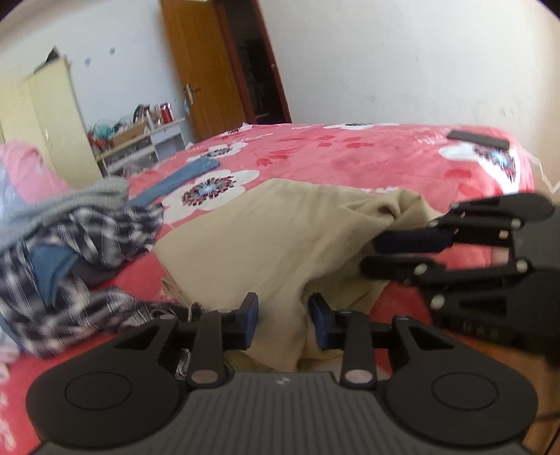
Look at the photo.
Measured from the camera, the point at (58, 244) is 32 centimeters away.
The point at (128, 237) lies at roughly 43 centimeters from the camera.
The estimated distance from the point at (243, 224) to the point at (128, 237) is 29 centimeters.
The point at (293, 65) is more remote from the camera than the point at (312, 385) by 173 centimeters.
Looking at the point at (330, 255) and the point at (243, 224), what sits nearer the lens is the point at (330, 255).
The point at (405, 215) sits 16 centimeters from the camera.
